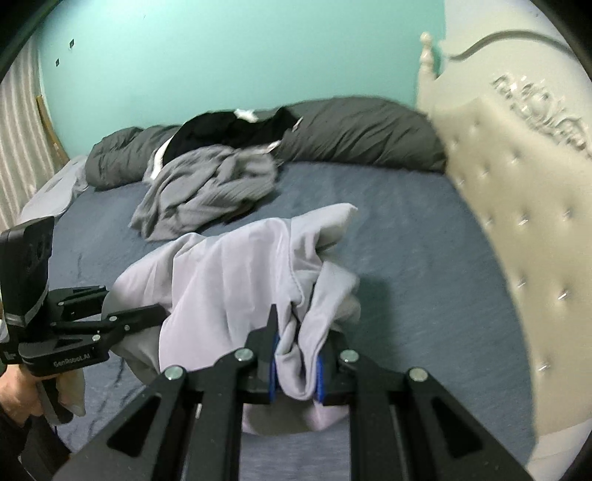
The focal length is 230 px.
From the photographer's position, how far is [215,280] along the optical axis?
0.144 meters

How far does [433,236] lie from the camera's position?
0.464 m

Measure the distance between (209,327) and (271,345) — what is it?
0.065 m

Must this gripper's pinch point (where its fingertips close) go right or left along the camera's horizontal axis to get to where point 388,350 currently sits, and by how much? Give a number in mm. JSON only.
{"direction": "right", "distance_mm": 147}

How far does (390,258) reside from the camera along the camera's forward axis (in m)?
0.447

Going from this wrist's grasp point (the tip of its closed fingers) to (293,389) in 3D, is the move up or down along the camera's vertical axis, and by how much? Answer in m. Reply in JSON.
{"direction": "down", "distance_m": 0.021}

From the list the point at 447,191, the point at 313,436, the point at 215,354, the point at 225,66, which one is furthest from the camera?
the point at 225,66

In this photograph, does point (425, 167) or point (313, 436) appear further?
point (425, 167)

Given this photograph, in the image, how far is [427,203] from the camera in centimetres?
53.9

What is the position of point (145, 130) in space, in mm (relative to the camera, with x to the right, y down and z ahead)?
(-799, -665, 885)

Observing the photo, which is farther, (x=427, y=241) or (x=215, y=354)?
(x=427, y=241)

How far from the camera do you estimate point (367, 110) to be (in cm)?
63.6

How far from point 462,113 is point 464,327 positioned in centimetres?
59.6

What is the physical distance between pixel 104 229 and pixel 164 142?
449mm

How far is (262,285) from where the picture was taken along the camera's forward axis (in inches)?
5.04

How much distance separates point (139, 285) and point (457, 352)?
44.7 cm

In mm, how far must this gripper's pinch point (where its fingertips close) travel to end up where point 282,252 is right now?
39

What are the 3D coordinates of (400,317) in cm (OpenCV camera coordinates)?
(18.2, 10.8, 35.8)

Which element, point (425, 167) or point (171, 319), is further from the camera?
point (425, 167)

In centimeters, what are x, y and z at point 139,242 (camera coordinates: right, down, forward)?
(-47.1, -3.9, 57.1)

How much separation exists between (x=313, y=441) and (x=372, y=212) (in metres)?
0.514

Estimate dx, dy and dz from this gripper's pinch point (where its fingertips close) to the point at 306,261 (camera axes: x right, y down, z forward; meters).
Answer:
(0.005, -0.033, 0.001)

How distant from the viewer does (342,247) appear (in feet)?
1.598

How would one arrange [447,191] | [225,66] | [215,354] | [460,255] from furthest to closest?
[225,66] → [447,191] → [460,255] → [215,354]

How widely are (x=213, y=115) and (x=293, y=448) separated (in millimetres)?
936

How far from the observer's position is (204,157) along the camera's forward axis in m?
0.609

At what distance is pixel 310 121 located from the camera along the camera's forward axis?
66.9cm
